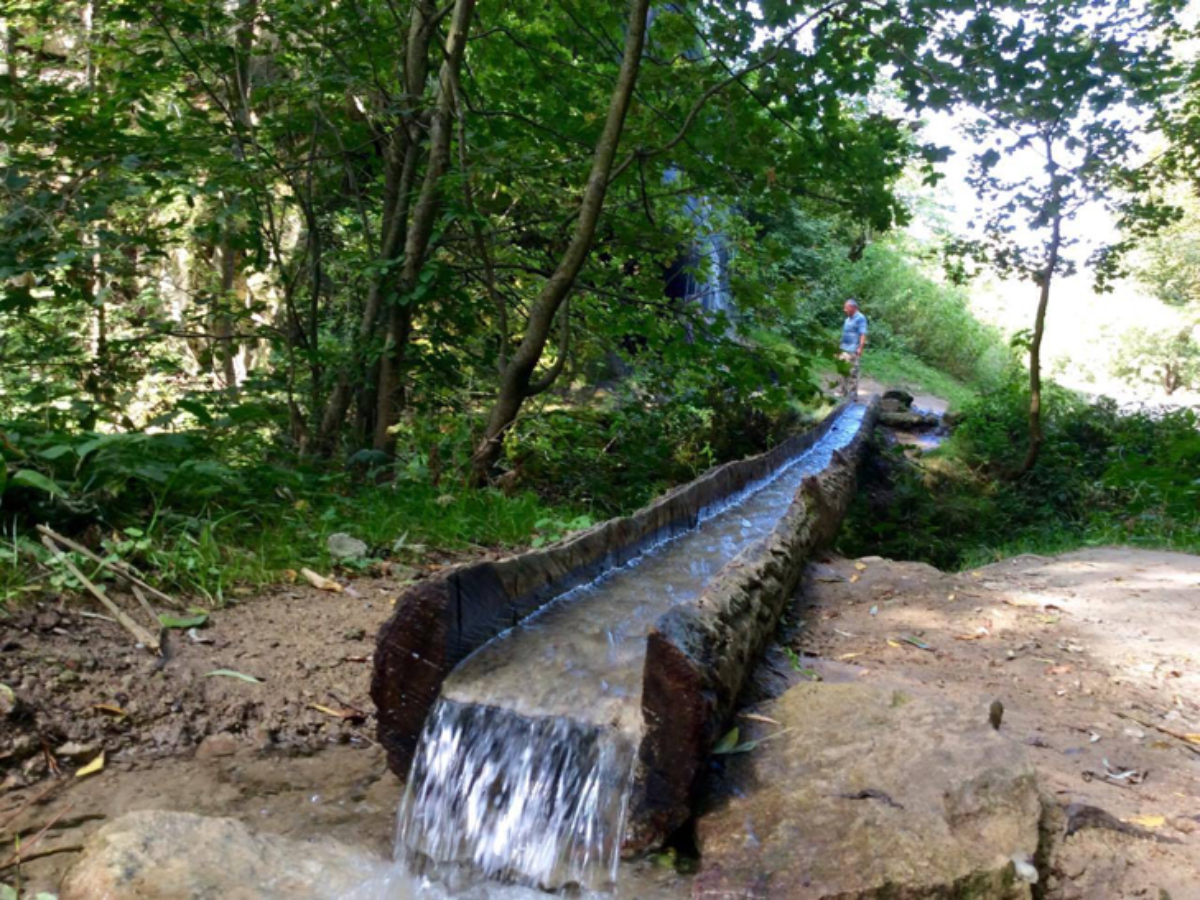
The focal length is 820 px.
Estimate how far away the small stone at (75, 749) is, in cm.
266.2
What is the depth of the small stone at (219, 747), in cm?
286.9
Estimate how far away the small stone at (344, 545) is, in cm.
445.7
